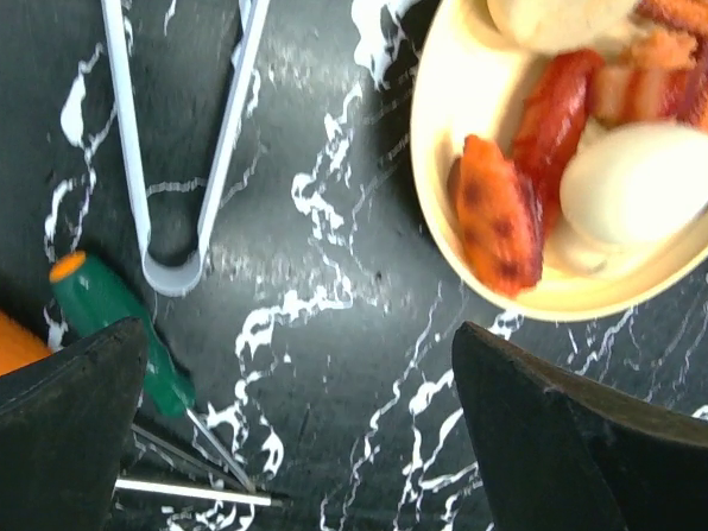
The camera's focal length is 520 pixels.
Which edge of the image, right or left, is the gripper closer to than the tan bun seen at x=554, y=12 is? Left.
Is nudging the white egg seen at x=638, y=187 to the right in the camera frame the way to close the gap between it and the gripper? No.
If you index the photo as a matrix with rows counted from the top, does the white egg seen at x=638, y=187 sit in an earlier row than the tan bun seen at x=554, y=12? No.
